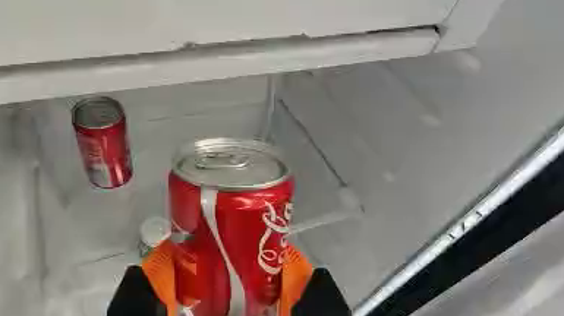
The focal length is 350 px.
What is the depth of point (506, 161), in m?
0.292
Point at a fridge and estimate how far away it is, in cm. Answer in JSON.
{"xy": [421, 9], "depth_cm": 23.7}
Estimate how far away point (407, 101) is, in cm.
36.1
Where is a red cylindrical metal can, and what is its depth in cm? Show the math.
Location: (98, 122)
Edges: (80, 147), (127, 137)
Size in pixels = √((127 − 80)² + (147 − 137)²) = 48 px
Actual size ≈ 5.1 cm
Distance = focal length × actual size / size in pixels = 350 × 5.1 / 48 = 37.2 cm
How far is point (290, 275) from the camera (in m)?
0.158
